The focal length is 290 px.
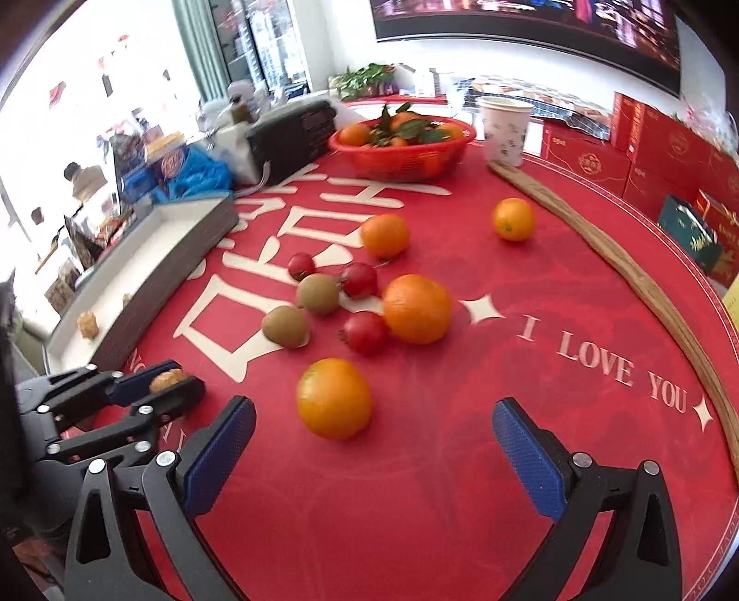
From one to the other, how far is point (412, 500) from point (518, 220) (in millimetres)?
189

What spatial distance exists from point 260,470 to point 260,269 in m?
0.16

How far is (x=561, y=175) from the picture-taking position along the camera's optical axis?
27.5 centimetres

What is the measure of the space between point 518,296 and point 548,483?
13.1 centimetres

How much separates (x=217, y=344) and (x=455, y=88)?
65.05 inches

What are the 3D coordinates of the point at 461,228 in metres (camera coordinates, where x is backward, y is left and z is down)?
(-0.219, -0.073, -0.072)

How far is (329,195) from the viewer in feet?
0.96

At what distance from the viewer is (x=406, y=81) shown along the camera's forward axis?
135.3 cm

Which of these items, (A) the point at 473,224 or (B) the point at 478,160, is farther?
(B) the point at 478,160

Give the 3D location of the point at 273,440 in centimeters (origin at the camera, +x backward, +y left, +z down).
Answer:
(-13.3, 5.2, 6.5)

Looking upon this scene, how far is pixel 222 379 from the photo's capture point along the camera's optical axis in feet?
0.53

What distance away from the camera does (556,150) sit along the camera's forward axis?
88.4 cm

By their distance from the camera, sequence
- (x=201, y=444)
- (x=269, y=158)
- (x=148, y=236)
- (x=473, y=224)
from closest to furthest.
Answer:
1. (x=201, y=444)
2. (x=473, y=224)
3. (x=269, y=158)
4. (x=148, y=236)

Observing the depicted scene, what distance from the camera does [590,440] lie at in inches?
4.06

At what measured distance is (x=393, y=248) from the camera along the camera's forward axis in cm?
18.9

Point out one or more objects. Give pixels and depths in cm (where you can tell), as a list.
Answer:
- walnut (166, 378): 14.1 cm
- long wooden stick (647, 287)

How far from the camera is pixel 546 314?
0.509ft

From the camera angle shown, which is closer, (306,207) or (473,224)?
(473,224)
